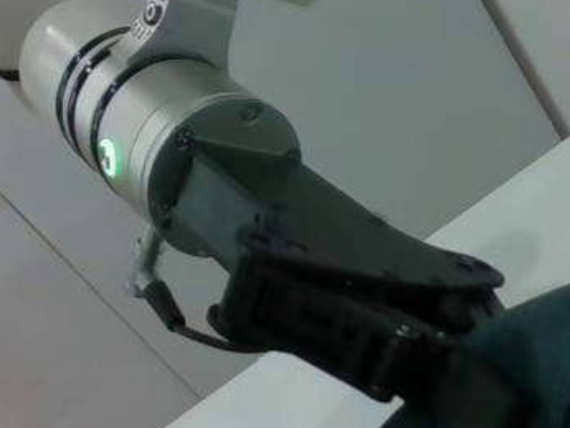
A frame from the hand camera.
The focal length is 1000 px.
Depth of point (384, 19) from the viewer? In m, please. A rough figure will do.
1.3

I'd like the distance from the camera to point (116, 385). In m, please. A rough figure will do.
1.6

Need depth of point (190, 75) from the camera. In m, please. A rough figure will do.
0.4

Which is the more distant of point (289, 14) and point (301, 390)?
point (289, 14)

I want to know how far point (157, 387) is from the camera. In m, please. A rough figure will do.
1.6

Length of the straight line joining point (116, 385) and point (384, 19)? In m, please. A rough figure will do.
0.7

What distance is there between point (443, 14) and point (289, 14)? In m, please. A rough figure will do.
0.2

